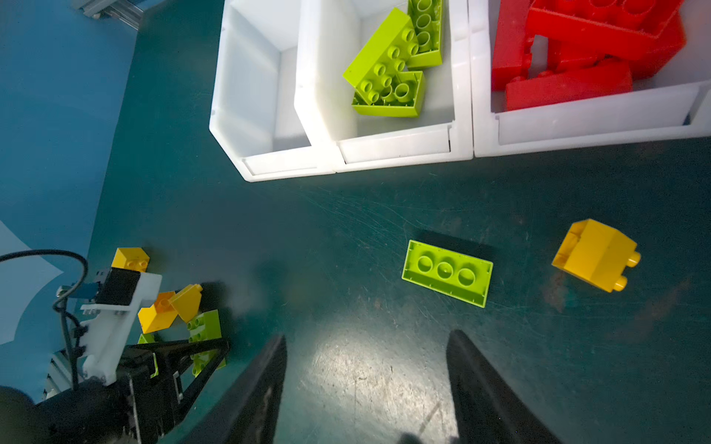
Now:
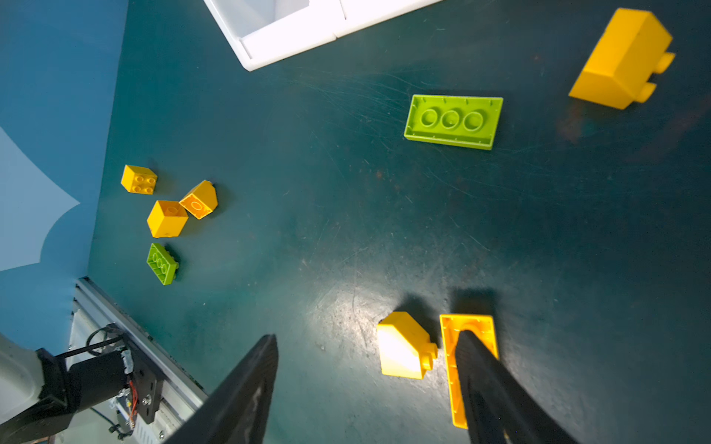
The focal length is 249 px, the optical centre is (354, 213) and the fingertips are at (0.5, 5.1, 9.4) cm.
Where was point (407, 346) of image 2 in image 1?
out of view
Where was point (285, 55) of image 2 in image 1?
[285, 176]
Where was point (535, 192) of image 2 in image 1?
[526, 352]
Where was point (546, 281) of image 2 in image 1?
out of view
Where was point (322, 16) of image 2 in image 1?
[323, 155]
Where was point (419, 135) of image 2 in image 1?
[416, 280]
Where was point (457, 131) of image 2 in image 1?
[452, 283]
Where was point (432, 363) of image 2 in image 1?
out of view
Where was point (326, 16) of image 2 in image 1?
[326, 156]
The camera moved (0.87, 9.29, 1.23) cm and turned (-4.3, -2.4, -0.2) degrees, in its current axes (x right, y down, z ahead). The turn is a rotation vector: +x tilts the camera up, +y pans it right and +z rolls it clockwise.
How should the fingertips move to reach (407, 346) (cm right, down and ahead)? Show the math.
Same point in image 1: out of view, so can't triangulate
Depth ≈ 16.9 cm
Right of the camera ≈ 3.7 cm
Down from the camera ≈ 8.4 cm
From the fingertips = (right, down, depth) − fingertips = (3.7, 8.4, 16.9) − (0.5, 5.1, 9.4) = (3.2, 3.3, 7.5) cm
Would the fingertips close on that exact spot? no
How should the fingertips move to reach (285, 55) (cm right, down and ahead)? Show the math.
Same point in image 1: (285, 176)
Lens distortion: small, but non-square pixels can throw off triangulation
Depth ≈ 25.4 cm
Right of the camera ≈ -7.0 cm
Down from the camera ≈ -15.0 cm
From the fingertips = (right, down, depth) − fingertips = (-7.0, -15.0, 25.4) − (0.5, 5.1, 9.4) = (-7.5, -20.1, 16.0) cm
Would the fingertips close on that exact spot? no
